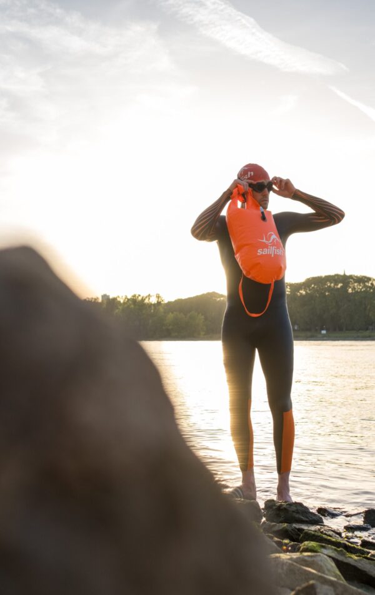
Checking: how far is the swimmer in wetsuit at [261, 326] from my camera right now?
Approximately 4.901 m.
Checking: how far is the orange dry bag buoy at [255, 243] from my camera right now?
Approximately 4.787 m.
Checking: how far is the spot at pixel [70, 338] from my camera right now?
Approximately 2.383 m.
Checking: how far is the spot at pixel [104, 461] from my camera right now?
Approximately 2.363 m.
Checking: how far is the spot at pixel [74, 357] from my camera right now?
Approximately 2.378 m.
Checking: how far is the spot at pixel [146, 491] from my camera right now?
Approximately 2.382 m.
